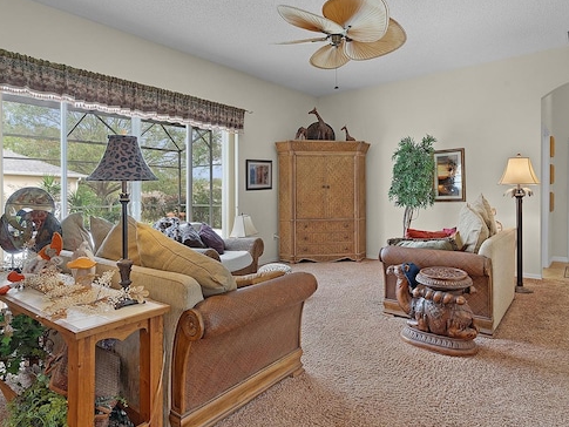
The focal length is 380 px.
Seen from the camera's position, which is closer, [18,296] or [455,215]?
[18,296]

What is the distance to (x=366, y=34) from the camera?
2.76 meters

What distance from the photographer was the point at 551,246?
6021 mm

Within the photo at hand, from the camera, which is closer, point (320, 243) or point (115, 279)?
point (115, 279)

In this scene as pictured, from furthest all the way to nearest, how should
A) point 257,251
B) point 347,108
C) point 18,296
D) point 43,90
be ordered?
point 347,108
point 257,251
point 43,90
point 18,296

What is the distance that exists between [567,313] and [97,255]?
3.97 m

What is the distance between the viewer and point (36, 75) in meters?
3.51

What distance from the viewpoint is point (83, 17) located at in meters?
3.84

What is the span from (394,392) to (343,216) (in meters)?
4.06

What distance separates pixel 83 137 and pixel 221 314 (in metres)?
3.20

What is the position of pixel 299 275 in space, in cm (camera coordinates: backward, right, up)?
(-233, 10, -37)

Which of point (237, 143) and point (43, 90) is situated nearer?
point (43, 90)

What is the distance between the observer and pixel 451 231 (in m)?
3.67

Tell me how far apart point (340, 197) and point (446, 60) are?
250 centimetres

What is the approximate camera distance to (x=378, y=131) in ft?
20.4

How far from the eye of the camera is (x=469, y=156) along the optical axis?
5270 mm

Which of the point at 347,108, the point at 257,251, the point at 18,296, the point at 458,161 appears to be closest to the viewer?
the point at 18,296

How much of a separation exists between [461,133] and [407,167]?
3.14 feet

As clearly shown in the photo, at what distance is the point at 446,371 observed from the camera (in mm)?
2440

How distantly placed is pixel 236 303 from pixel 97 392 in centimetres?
84

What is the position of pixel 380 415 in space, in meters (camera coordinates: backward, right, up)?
(-1.98, 0.50, -1.04)

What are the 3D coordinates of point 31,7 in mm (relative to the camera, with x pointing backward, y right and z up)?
(-3522, -2302, 1882)

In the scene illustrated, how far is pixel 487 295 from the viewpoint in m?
3.01
